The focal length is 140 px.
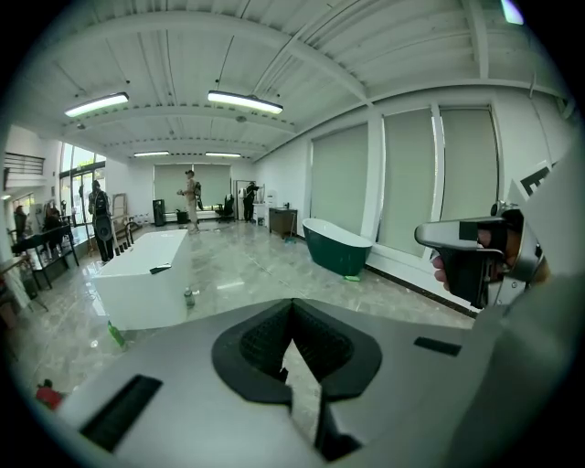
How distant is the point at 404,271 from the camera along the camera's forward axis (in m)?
1.67

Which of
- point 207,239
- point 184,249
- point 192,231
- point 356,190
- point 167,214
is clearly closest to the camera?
point 184,249

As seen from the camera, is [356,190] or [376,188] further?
[356,190]

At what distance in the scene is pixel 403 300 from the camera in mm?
1383

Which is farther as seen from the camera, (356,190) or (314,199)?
(314,199)

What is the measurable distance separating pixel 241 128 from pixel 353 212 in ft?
11.57

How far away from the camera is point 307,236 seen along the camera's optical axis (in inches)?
93.38

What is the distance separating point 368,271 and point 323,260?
2.686 feet

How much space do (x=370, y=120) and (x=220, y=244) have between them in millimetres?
3920

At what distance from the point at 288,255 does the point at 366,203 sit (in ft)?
5.62

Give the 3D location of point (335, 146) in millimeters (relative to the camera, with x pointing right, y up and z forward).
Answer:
(939, 1844, 2684)

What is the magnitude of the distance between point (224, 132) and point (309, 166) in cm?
262.8

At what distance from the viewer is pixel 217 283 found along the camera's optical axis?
1.64 metres

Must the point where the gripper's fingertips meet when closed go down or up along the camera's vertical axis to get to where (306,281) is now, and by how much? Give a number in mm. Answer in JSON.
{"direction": "down", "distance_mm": 654}

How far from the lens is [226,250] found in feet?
8.84

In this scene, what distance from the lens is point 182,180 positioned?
4.68m

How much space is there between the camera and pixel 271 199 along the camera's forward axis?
15.372ft

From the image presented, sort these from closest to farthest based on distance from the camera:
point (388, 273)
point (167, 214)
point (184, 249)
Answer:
point (184, 249) → point (388, 273) → point (167, 214)

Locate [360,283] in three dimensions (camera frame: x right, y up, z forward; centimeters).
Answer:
(98.3, -76.0, 179.7)

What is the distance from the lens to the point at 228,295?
145.9cm

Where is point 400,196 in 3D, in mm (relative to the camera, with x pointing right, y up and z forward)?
(1678, 539, 1784)

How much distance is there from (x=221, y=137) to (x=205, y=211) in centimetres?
321.8

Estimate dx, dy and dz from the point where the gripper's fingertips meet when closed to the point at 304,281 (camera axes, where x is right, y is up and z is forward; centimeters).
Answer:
(17.1, -64.9, 175.4)

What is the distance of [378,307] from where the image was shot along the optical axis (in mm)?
1318

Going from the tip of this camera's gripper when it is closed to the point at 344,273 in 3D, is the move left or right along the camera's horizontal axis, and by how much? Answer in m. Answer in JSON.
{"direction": "right", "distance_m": 0.793}

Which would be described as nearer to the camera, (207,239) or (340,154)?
(340,154)

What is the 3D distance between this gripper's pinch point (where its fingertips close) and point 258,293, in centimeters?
164.9
